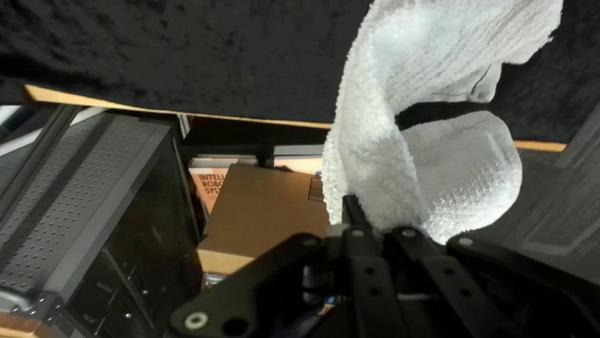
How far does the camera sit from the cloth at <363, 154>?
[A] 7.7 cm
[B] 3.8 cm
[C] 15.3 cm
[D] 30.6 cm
[C] 15.3 cm
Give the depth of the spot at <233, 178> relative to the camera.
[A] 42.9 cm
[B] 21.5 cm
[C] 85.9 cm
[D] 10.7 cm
[C] 85.9 cm
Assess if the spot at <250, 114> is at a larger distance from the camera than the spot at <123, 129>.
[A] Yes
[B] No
[B] No
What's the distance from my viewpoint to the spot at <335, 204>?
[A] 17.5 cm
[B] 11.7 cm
[A] 17.5 cm
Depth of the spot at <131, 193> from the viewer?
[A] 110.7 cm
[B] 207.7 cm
[A] 110.7 cm
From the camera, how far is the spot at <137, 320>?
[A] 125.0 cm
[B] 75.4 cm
[A] 125.0 cm
